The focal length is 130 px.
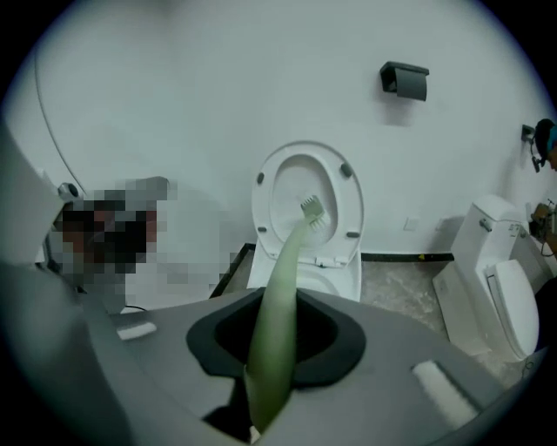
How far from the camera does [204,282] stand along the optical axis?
78.9 cm

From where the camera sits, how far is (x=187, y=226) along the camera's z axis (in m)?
0.694

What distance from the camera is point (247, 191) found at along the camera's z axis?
832 millimetres

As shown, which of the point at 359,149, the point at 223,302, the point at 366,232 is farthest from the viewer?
the point at 366,232

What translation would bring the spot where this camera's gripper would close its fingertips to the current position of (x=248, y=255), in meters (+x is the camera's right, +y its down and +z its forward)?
(-0.268, 0.247, 1.066)

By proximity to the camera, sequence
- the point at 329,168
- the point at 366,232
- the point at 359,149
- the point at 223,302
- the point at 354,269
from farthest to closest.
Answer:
the point at 366,232, the point at 359,149, the point at 354,269, the point at 329,168, the point at 223,302

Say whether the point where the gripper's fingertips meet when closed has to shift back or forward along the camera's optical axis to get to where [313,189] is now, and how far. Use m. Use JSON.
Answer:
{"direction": "forward", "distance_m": 0.287}

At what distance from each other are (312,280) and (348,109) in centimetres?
73.6

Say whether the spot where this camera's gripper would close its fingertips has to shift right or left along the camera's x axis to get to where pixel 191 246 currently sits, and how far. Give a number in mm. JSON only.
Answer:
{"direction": "left", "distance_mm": 526}

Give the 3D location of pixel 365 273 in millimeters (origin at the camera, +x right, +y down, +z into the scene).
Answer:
(588, 340, 767)

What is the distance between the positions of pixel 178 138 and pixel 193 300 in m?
0.995

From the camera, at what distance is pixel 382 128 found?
1.313ft

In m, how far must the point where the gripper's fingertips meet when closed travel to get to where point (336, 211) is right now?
0.328

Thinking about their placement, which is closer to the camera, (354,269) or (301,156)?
(301,156)

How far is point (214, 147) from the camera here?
0.719 metres

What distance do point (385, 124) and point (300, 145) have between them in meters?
0.444

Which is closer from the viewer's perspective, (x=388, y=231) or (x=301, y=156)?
(x=301, y=156)

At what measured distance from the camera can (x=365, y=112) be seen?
39.2 cm

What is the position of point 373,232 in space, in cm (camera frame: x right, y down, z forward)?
(57.1, 5.5, 68.7)

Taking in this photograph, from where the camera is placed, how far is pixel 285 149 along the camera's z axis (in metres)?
0.352

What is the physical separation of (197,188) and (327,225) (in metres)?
0.782

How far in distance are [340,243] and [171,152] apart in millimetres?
922

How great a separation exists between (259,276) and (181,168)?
0.726 meters

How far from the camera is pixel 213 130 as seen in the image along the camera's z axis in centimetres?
65.0

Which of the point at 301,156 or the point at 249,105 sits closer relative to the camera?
the point at 301,156

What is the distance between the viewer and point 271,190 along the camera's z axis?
1.396 ft

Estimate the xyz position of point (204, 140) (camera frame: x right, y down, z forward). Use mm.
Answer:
(-486, -538, 711)
